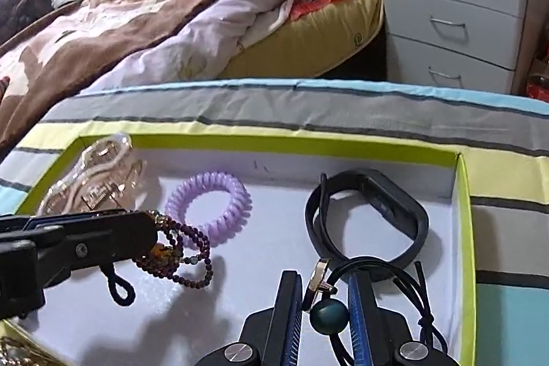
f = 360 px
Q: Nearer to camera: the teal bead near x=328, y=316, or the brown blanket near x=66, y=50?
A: Should be the teal bead.
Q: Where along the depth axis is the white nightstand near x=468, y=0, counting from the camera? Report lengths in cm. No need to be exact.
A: 70 centimeters.
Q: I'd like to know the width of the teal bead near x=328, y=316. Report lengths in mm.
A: Just about 12 millimeters.
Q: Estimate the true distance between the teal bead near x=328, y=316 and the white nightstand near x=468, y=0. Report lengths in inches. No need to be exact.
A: 33 inches
